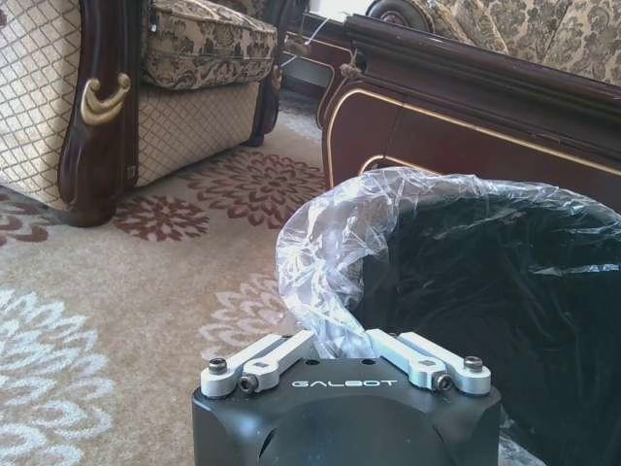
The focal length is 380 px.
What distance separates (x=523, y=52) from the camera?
1964mm

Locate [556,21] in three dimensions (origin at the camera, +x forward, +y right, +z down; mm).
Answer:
(1936, 1247, -1106)

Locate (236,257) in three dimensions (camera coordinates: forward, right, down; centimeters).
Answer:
(84.2, -16.6, 4.2)

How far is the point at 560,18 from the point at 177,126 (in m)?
2.06

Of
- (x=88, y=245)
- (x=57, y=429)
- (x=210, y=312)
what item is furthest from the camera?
(x=88, y=245)

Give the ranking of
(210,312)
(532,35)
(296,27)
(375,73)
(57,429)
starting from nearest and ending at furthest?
(57,429)
(375,73)
(210,312)
(296,27)
(532,35)

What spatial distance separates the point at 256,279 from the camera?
2.608ft

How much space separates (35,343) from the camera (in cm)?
54.2

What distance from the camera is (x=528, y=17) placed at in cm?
194.1

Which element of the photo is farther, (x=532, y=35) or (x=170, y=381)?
(x=532, y=35)

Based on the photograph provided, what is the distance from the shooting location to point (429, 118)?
620 millimetres

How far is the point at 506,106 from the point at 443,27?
132.1cm

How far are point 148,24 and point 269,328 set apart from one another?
2.036 ft

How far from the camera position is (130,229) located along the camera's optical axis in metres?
0.83

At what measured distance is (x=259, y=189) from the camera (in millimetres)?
1178

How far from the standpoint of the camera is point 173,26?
759mm

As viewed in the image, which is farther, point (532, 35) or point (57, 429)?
point (532, 35)

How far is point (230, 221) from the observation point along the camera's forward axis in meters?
0.97

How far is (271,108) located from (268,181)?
34.8 cm

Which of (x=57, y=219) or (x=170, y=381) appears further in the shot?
(x=57, y=219)

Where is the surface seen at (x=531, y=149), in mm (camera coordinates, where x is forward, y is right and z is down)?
(593, 342, -140)

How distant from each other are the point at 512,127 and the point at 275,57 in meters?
0.85

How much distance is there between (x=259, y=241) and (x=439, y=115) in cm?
49.9
